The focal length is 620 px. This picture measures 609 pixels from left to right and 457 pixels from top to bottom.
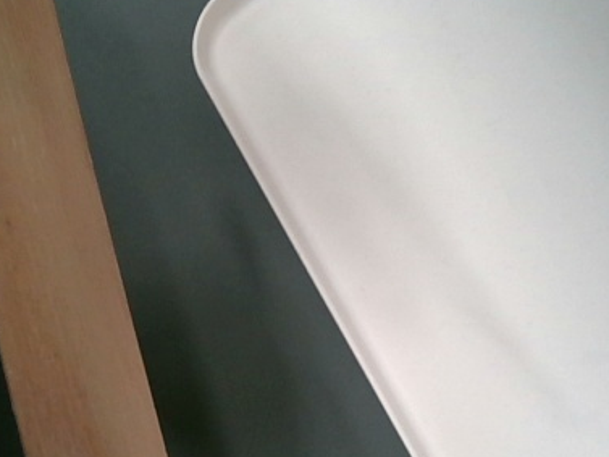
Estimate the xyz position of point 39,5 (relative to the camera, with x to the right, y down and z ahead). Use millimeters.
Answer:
(-91, -76, 216)

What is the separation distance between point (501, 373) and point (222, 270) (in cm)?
17.3

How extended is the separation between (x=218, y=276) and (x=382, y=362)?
0.11 metres

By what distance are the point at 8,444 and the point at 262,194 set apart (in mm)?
282

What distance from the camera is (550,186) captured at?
33.0cm

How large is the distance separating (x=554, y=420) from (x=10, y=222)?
28.2 centimetres

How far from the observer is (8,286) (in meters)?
0.16

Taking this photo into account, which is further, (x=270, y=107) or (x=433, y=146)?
(x=270, y=107)

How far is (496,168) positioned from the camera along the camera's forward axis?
1.110 ft

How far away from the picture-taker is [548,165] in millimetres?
331

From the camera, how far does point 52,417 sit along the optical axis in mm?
156

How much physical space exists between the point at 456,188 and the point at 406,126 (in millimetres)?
44

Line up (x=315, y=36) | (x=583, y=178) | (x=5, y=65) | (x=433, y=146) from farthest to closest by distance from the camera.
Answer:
(x=315, y=36)
(x=433, y=146)
(x=583, y=178)
(x=5, y=65)

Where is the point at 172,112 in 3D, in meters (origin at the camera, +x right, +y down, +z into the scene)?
(-0.085, -0.073, 0.399)

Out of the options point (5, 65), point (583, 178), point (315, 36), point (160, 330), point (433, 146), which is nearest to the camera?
point (5, 65)

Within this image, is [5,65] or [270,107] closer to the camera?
[5,65]

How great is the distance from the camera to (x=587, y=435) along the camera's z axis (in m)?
0.32

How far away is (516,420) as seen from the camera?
32.9 centimetres

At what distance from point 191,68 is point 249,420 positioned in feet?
0.73

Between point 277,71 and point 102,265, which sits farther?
point 277,71

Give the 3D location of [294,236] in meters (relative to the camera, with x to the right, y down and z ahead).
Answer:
(-0.006, 0.005, 0.370)

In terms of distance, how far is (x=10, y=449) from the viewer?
10.5cm

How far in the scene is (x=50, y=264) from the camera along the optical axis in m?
0.18
